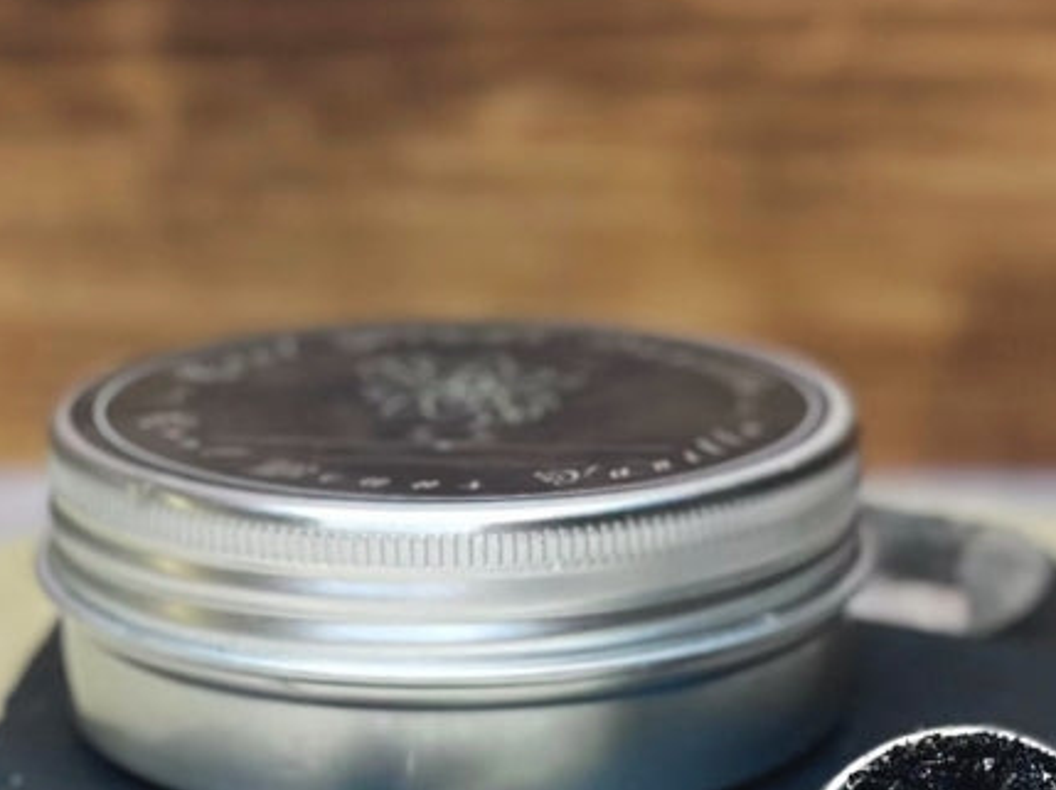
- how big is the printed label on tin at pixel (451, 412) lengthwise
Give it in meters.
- About 0.06 m.
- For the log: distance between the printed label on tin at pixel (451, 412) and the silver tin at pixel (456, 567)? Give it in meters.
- About 0.03 m.
